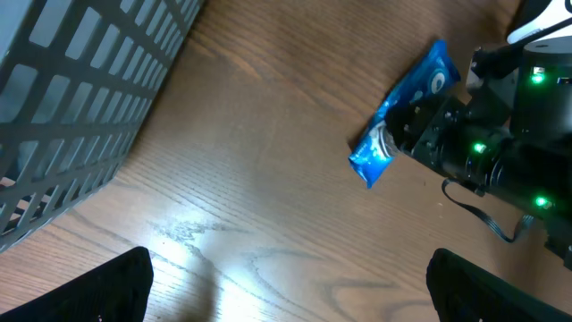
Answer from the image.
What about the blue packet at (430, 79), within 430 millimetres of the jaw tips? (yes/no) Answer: yes
